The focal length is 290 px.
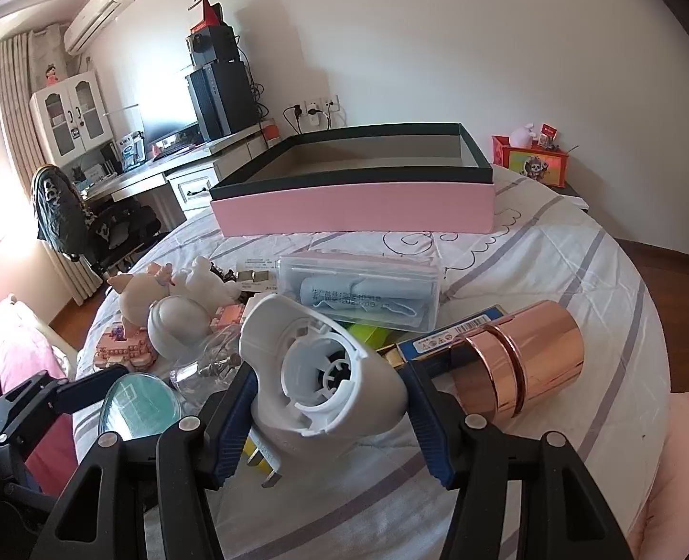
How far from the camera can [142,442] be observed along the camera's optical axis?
6.2 cm

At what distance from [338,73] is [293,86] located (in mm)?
243

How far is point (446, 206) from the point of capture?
234mm

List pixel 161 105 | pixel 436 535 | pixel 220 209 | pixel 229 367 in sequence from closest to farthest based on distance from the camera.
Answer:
1. pixel 436 535
2. pixel 229 367
3. pixel 220 209
4. pixel 161 105

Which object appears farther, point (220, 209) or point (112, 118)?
point (112, 118)

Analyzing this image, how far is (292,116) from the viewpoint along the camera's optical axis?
4.410 ft

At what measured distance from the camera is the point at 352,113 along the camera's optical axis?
1288 mm

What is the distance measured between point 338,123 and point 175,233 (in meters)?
1.233

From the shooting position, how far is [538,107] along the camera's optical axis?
0.986 m

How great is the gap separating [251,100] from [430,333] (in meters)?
1.532

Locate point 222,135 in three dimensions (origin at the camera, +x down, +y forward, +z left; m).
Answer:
(-0.678, 1.170, 0.557)

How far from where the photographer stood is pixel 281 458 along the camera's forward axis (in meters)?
0.089

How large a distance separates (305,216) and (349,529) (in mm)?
253

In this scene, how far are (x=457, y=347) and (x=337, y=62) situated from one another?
4.803ft

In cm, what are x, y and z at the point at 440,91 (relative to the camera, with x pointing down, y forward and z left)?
(-87.3, 110.5, -45.0)

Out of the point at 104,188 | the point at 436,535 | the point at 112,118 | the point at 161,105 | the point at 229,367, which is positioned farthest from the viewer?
the point at 112,118

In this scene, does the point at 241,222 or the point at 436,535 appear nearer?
the point at 436,535

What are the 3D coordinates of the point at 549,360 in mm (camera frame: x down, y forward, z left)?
(32, 97, -86)

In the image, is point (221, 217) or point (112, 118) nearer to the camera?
point (221, 217)

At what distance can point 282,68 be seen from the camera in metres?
1.188

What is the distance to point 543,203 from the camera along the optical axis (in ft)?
0.865

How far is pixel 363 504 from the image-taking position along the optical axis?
94 mm

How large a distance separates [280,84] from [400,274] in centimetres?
152.4
